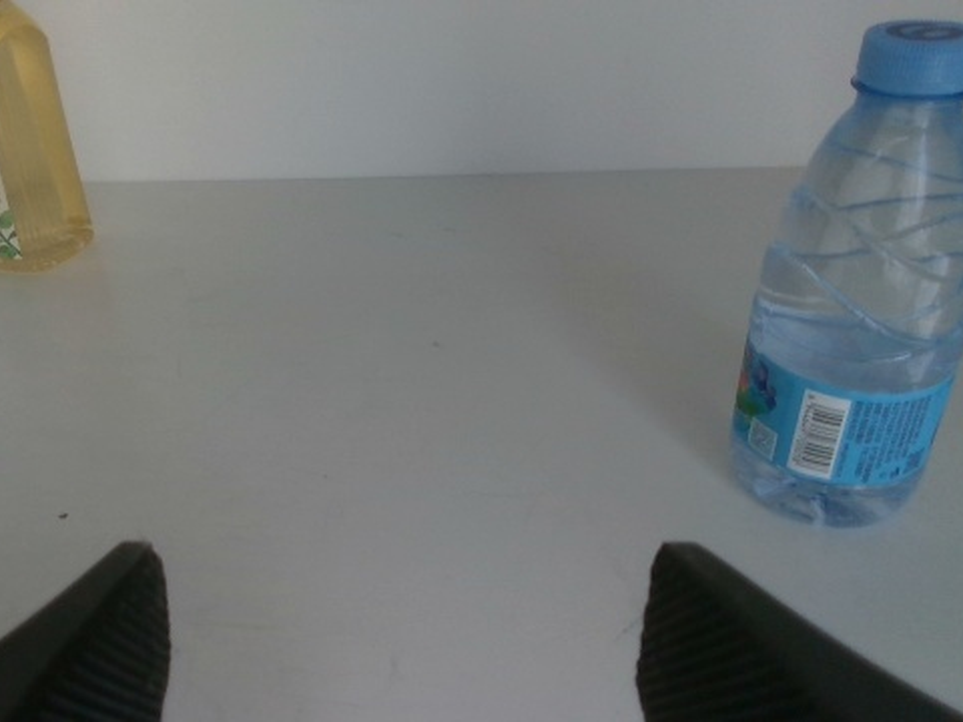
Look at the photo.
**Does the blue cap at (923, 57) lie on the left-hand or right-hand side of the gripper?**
Right

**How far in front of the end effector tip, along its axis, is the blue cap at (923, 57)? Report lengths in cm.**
16.0 centimeters

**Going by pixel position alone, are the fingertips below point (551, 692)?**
No

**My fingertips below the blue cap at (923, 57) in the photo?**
Yes

